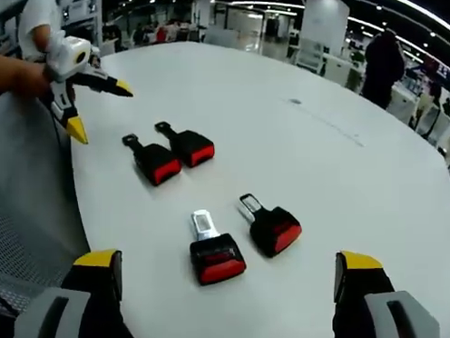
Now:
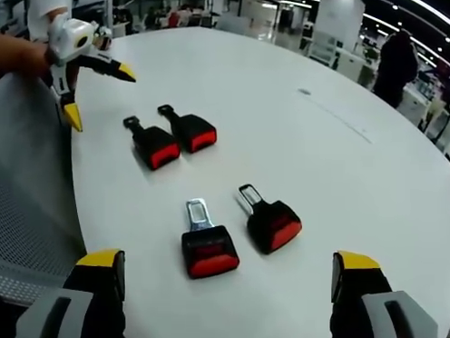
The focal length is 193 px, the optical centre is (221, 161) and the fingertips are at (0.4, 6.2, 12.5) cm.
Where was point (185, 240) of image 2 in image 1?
[193, 249]
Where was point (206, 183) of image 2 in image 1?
[208, 195]
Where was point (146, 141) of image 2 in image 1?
[147, 158]
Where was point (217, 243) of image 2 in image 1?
[224, 251]
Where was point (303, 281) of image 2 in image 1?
[307, 281]
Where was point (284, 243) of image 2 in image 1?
[286, 246]
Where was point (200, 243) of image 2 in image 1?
[208, 252]
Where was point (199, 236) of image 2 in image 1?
[206, 244]
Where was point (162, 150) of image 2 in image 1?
[164, 166]
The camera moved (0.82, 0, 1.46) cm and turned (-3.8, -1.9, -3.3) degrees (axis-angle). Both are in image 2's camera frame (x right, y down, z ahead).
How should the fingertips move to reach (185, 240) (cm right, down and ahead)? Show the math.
Same point in image 1: (193, 249)
Lens distortion: small
With the camera's turn undone = (193, 249) rotated by (3.8, 1.9, 3.3) degrees = (196, 232)
Parallax in x = 196 - 185 = 11 px
Pixels from centre = 196 - 221 = -25 px
Depth = (focal length * move right - pixels from centre * move ahead) / parallax = (193 * 0.82 - (-25) * 1.46) / 11 = (158.26 - (-36.5)) / 11 = 194.76 / 11 = 17.7 cm
Right of the camera ≈ -3.5 cm
Down from the camera ≈ 7.7 cm
Offset = (right, down, depth) - fingertips = (-3.5, 7.7, 17.7) - (0.4, 6.2, 12.5) = (-3.9, 1.5, 5.2) cm
If I closed now, would that point be between the fingertips? no
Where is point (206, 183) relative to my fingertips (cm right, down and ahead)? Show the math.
Same point in image 1: (208, 195)
Lens distortion: small
With the camera's turn undone = (208, 195) rotated by (3.8, 1.9, 3.3) degrees = (213, 181)
Parallax in x = 213 - 206 = 7 px, too small to triangulate
Depth ≈ 26.1 cm
Right of the camera = (x - centre x) * depth / focal length = (206 - 221) * 26.1 / 193 = -2.0 cm
Down from the camera = (y - centre y) * depth / focal length = (183 - 161) * 26.1 / 193 = 3.0 cm
Offset = (right, down, depth) - fingertips = (-2.0, 3.0, 26.1) - (0.4, 6.2, 12.5) = (-2.4, -3.2, 13.6) cm
If I closed now, would that point be between the fingertips? no
